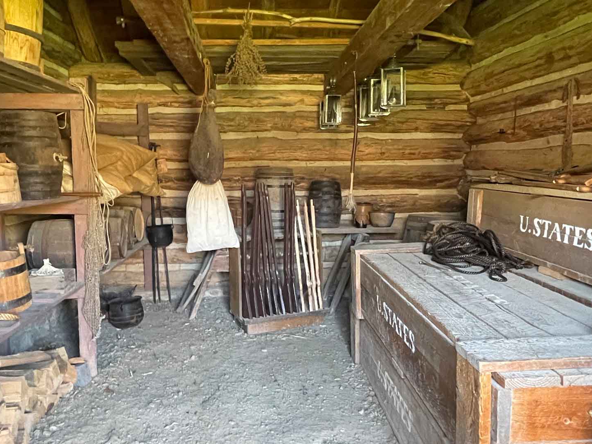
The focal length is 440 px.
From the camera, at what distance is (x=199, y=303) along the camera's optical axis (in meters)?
4.37

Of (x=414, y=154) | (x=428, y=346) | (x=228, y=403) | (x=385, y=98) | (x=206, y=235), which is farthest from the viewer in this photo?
(x=414, y=154)

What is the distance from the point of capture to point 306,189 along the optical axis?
15.9 feet

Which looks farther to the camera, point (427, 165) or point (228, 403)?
point (427, 165)

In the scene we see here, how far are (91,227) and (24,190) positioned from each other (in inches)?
21.5

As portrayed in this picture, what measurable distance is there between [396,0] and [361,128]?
2459 millimetres

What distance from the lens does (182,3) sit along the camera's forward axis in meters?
2.30

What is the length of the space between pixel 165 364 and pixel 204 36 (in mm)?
3000

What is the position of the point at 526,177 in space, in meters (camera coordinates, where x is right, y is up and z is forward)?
(1.38, 0.27, 2.69)

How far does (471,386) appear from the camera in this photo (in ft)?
4.60

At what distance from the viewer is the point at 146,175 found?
3882mm

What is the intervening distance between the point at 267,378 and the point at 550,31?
341 centimetres

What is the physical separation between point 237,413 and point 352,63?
8.83ft

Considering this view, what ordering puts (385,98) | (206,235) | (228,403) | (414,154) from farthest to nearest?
(414,154) → (206,235) → (385,98) → (228,403)

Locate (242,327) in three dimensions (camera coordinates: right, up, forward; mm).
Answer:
(-486, -962, 4002)

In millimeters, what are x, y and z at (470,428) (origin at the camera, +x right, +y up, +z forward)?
(551, -654, 1419)

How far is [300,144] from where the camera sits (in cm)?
479

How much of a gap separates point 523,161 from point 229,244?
8.91 ft

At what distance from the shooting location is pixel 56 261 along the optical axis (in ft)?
9.69

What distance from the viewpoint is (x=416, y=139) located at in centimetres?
491

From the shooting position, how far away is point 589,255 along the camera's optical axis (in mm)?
2051

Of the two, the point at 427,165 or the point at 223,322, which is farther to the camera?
the point at 427,165

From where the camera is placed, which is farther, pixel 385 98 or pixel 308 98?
pixel 308 98
